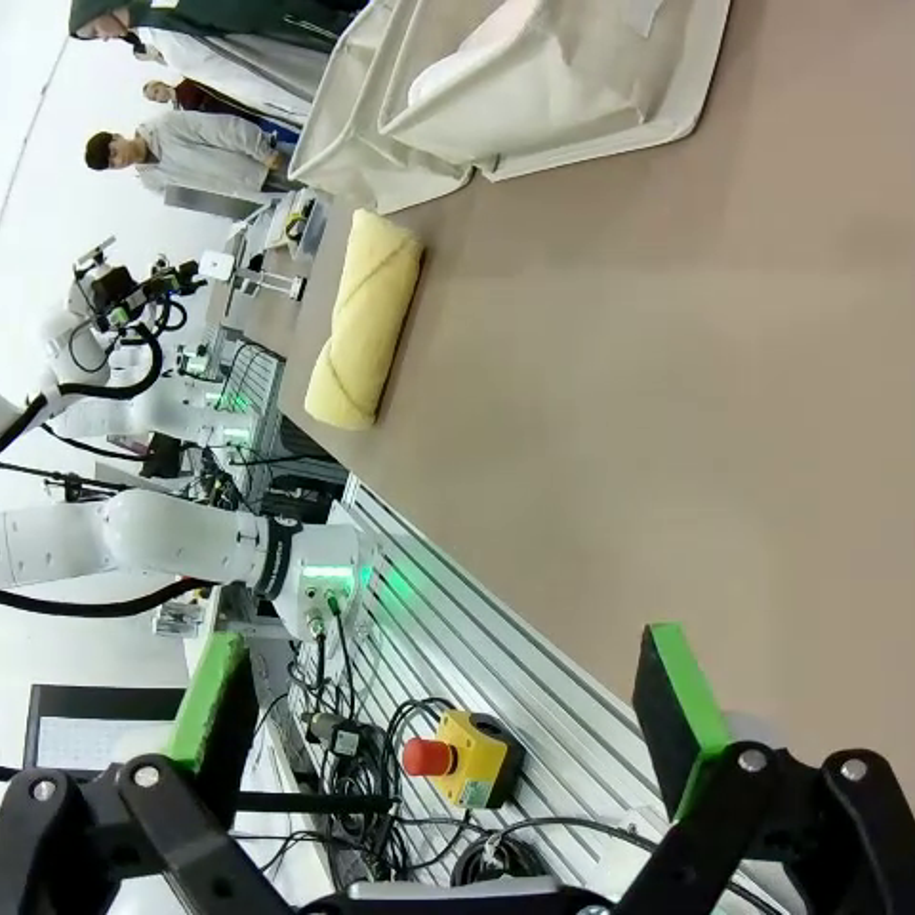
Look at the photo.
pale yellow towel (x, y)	<363, 315>
